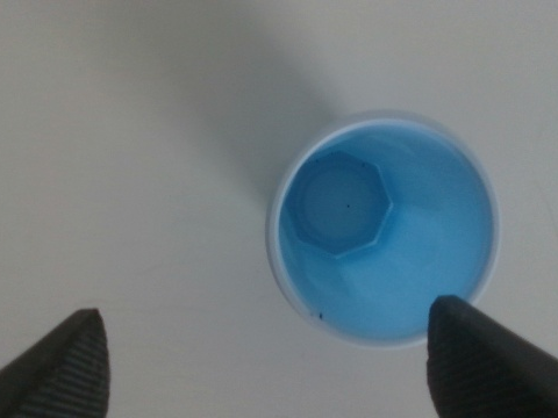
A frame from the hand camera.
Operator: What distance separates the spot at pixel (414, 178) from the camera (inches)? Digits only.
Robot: 8.7
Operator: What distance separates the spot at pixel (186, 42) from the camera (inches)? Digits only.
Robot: 9.2
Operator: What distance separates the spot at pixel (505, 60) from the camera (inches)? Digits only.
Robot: 9.7
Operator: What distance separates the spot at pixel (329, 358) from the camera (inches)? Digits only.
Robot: 9.8
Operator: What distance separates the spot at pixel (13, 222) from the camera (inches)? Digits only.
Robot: 9.2
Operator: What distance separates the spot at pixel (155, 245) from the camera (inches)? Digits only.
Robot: 9.4
